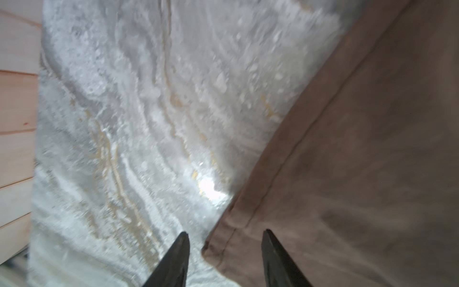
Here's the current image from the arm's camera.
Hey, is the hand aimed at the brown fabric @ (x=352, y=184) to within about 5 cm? no
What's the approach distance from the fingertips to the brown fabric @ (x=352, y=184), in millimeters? Close to 16 mm.
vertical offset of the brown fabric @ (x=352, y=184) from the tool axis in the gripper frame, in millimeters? You'd move 25 mm up.
